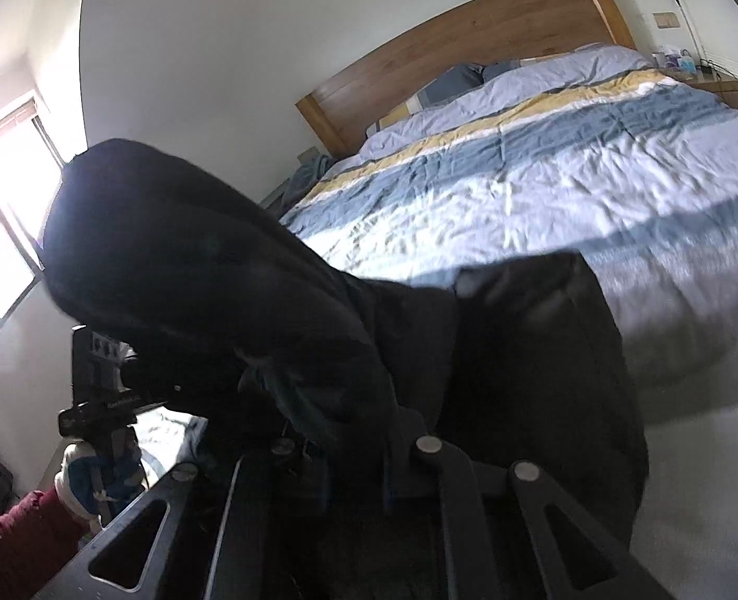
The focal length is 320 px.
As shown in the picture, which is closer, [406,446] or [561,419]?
[406,446]

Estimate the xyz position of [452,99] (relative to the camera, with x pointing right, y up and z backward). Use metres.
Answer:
(0.370, 0.864, -1.166)

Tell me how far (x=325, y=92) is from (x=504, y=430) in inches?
74.31

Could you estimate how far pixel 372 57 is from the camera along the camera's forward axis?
1.319 m

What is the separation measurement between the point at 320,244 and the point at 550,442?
78.2 cm

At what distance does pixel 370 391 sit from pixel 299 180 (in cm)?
189.5

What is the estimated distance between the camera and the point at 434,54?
3.946 feet

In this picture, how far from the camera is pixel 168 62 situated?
1109mm

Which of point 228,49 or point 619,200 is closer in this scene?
point 619,200

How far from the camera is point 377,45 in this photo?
4.171 ft

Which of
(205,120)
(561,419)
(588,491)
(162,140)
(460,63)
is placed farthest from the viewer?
(205,120)

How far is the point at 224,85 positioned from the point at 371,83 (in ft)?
3.183

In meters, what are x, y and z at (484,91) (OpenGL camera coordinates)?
(0.474, 0.831, -1.031)

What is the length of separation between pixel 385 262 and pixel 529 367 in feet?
1.408

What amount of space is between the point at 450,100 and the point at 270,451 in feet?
4.815

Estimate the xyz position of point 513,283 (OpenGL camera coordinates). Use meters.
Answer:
(0.098, 0.011, -0.201)

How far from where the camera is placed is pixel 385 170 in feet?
3.630

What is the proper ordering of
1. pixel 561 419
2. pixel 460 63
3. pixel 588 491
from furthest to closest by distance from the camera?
1. pixel 460 63
2. pixel 561 419
3. pixel 588 491

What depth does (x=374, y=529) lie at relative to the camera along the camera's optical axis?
7.9 centimetres

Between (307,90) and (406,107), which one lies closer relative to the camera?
(406,107)

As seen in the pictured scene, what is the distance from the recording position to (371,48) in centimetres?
129.1

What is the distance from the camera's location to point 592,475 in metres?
0.116

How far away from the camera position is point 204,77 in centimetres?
139.5
